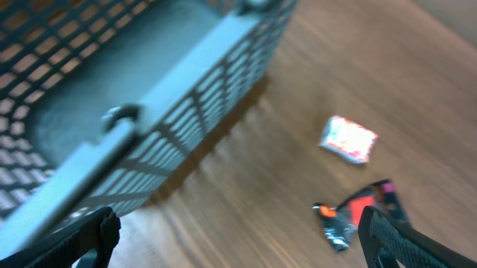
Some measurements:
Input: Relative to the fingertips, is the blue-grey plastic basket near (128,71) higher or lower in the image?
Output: Higher.
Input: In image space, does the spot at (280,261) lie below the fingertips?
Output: Yes.
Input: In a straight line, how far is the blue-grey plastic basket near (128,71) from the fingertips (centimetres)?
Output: Approximately 37cm.
